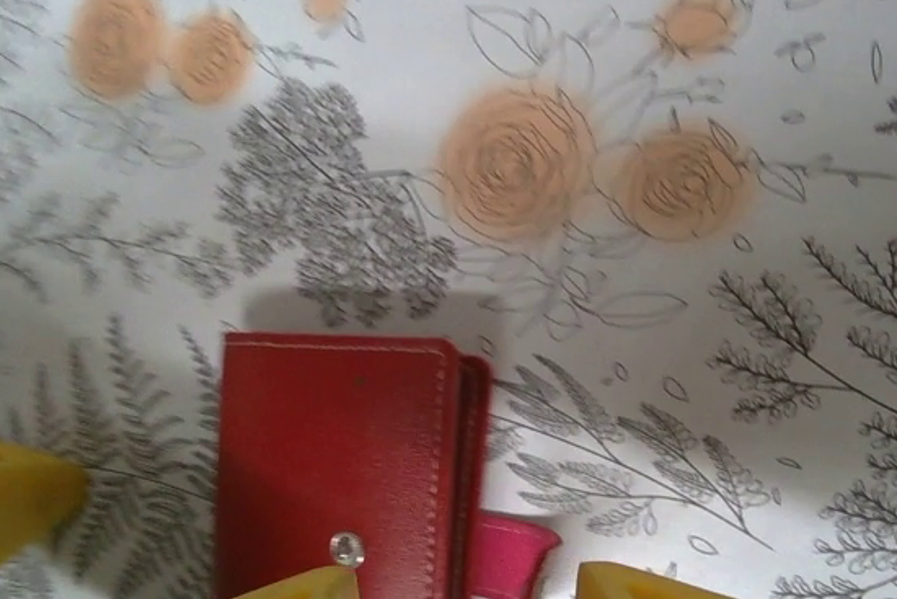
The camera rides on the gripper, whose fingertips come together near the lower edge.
Compute the distance along the gripper's forward axis from the finger tips to the card holder seen at column 351, row 436. (Unit: centimetres) Answer: 6.4 cm
Is the tool tip left of the card holder seen at column 351, row 436? Reply YES or NO. Answer: NO
